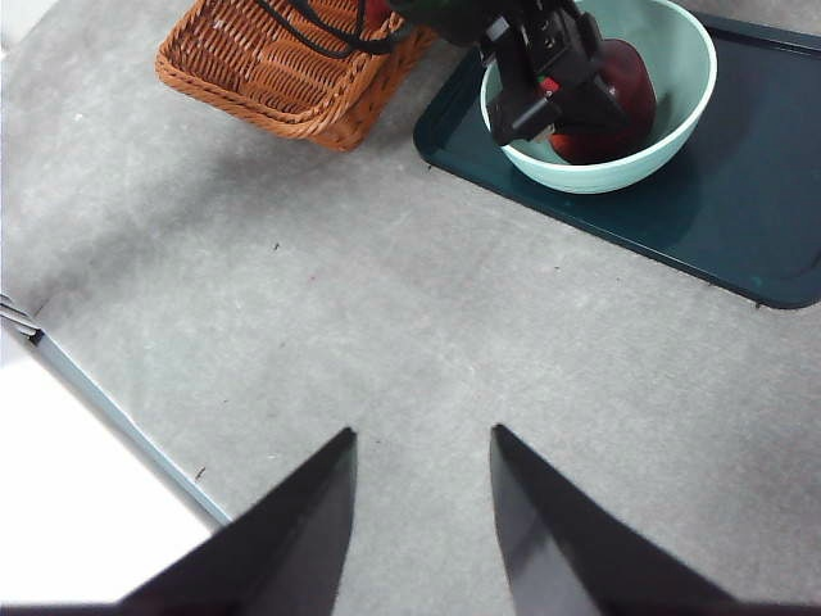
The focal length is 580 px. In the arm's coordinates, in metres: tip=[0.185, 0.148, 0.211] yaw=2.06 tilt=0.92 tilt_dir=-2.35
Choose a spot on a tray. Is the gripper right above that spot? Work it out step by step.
Tray: at (733, 212)
Spot straight below the gripper: (559, 541)
Offset right in the image: about 0.111 m
Offset up in the image: about 0.161 m
Image right, in the arm's axes = (cos(yaw), sin(yaw)) = (cos(2.06), sin(2.06)) = (-0.470, 0.883)
Image up, in the arm's axes = (-sin(yaw), cos(yaw)) = (-0.883, -0.470)
Move = offset right * image right + offset up * image up = 0.111 * (-0.470, 0.883) + 0.161 * (-0.883, -0.470) = (-0.194, 0.022) m
Target = tip + move = (0.185, 0.148) + (-0.194, 0.022) = (-0.009, 0.170) m
Length of the move = sqrt((-0.194)^2 + 0.022^2) = 0.195 m
Lined up (within 0.02 m)? 0.195 >= 0.02, so no
